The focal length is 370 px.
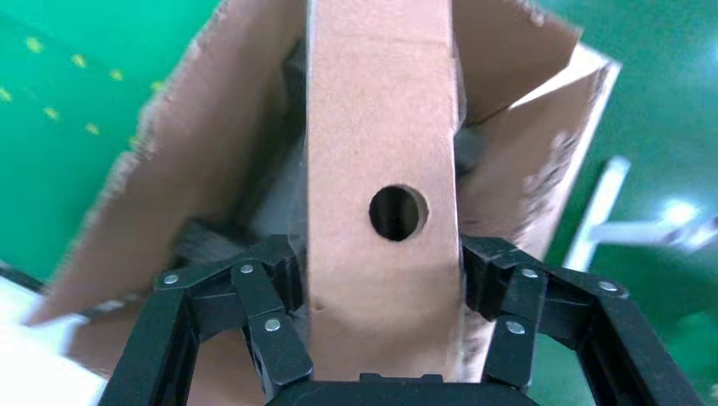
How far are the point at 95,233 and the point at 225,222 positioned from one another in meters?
0.231

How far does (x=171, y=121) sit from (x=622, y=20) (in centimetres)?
67.6

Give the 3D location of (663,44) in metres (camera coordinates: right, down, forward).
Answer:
(0.486, -0.262, 0.588)

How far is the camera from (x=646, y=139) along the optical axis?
59.4cm

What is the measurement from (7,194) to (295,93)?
378mm

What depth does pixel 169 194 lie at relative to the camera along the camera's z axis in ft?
1.167

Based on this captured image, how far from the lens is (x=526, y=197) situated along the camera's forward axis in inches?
13.86

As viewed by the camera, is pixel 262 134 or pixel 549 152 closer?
pixel 549 152

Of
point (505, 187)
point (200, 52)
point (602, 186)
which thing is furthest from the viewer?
point (602, 186)

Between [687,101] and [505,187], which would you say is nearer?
[505,187]

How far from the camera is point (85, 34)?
45.9 centimetres

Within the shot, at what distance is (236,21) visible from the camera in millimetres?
304

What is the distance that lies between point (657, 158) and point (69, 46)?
0.871 m

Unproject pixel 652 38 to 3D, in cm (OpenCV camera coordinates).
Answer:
(46.6, -27.1, 58.6)

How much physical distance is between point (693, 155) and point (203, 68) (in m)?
0.743

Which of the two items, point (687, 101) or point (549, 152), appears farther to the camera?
point (687, 101)

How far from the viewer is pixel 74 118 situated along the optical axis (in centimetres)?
45.9

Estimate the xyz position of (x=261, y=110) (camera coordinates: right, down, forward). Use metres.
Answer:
(-0.125, -0.121, 0.459)

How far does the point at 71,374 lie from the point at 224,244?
0.864ft

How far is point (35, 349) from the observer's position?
463 millimetres

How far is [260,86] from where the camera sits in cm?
42.4

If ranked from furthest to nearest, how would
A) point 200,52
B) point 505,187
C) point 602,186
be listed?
point 602,186 → point 505,187 → point 200,52

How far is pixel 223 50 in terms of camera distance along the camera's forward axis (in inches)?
12.11
